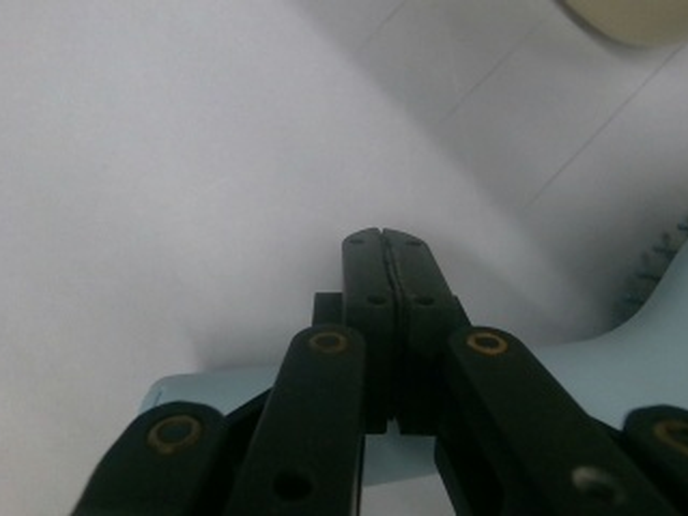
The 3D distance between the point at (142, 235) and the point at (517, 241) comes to 99 millimetres.
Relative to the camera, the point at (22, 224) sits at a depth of 129 millimetres.
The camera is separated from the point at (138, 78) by 129 millimetres.
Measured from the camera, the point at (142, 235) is 126 millimetres away.
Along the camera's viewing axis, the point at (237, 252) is 124 millimetres out.
